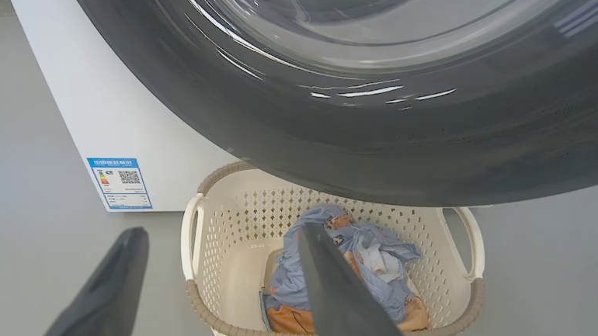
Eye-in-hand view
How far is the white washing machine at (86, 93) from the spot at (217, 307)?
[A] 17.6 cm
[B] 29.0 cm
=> [B]
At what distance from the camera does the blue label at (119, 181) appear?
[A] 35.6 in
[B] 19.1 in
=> [B]
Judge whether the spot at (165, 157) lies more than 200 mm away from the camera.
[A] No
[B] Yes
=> [B]
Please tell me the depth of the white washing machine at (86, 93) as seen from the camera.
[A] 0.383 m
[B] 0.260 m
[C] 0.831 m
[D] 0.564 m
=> [A]
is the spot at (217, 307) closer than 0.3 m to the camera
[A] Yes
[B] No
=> [B]
